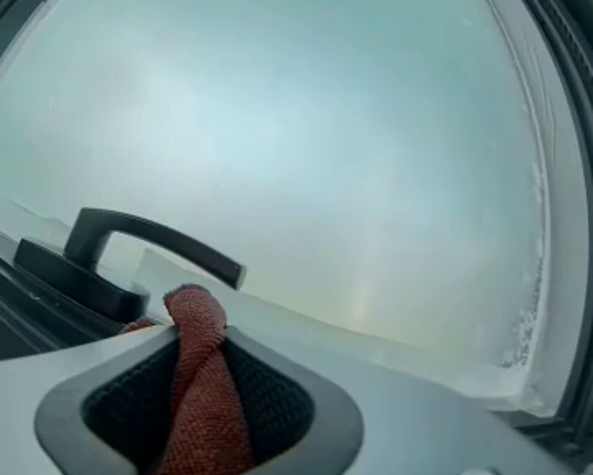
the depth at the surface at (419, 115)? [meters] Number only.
0.206
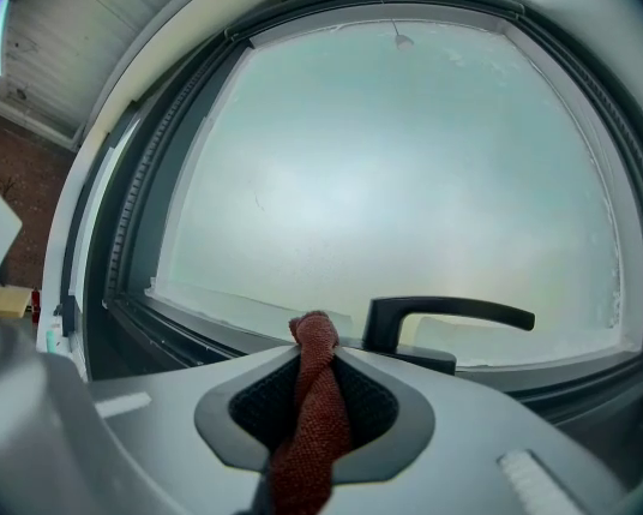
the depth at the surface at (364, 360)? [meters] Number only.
0.083
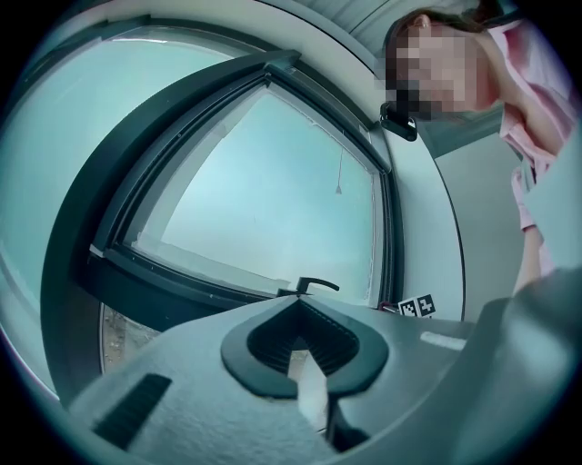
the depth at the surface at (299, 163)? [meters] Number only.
0.449
